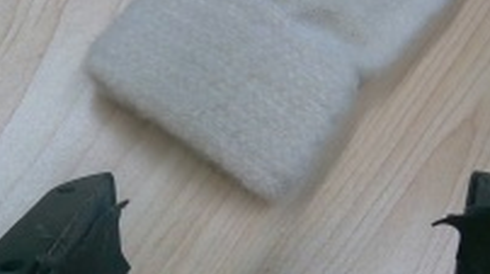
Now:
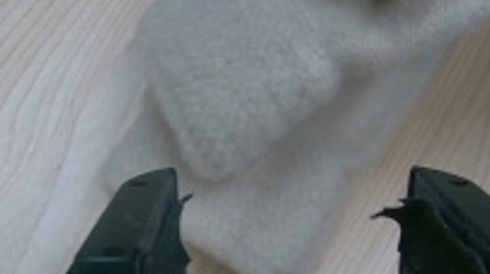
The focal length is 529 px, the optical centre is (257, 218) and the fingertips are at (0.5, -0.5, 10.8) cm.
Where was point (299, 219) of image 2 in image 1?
[303, 119]
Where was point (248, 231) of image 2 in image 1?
[244, 126]
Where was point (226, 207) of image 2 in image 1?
[221, 98]
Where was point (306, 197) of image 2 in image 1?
[313, 96]
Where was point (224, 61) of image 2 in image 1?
out of view
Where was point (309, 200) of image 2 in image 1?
[316, 99]
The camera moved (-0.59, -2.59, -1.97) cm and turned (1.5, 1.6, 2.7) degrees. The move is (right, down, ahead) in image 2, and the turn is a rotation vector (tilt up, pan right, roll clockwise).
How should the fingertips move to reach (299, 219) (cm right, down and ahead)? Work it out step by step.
Same point in image 1: (303, 119)
Lens distortion: small
Corrected for the turn = (303, 119) rotated by (-1.5, -1.6, -2.7) degrees = (284, 132)
Disparity in y = 132 − 219 = -87 px
Pixels from centre = 132 − 218 = -86 px
Depth = (focal length × move down − pixels from centre × move ahead) / disparity = (529 × (-2.59) − (-86) × (-1.97)) / (-87) = (-1370.11 − 169.42) / (-87) = -1539.53 / (-87) = 17.7 cm
Right of the camera = (x − centre x) × depth / focal length = (299 − 257) × 17.7 / 529 = 1.4 cm
Down from the camera = (y − centre y) × depth / focal length = (219 − 218) × 17.7 / 529 = 0.0 cm
Offset = (right, down, depth) − fingertips = (1.4, 0.0, 17.7) − (0.5, -0.5, 10.8) = (0.9, 0.5, 6.9) cm
Would the fingertips close on that exact spot? no
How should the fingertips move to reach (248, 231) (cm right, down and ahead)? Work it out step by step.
Same point in image 1: (244, 126)
Lens distortion: small
Corrected for the turn = (244, 126) rotated by (-1.5, -1.6, -2.7) degrees = (225, 141)
Disparity in y = 141 − 231 = -90 px
Pixels from centre = 141 − 218 = -77 px
Depth = (focal length × move down − pixels from centre × move ahead) / disparity = (529 × (-2.59) − (-77) × (-1.97)) / (-90) = (-1370.11 − 151.69) / (-90) = -1521.8 / (-90) = 16.9 cm
Right of the camera = (x − centre x) × depth / focal length = (248 − 257) × 16.9 / 529 = -0.3 cm
Down from the camera = (y − centre y) × depth / focal length = (231 − 218) × 16.9 / 529 = 0.4 cm
Offset = (right, down, depth) − fingertips = (-0.3, 0.4, 16.9) − (0.5, -0.5, 10.8) = (-0.8, 0.9, 6.1) cm
Would the fingertips close on that exact spot? no
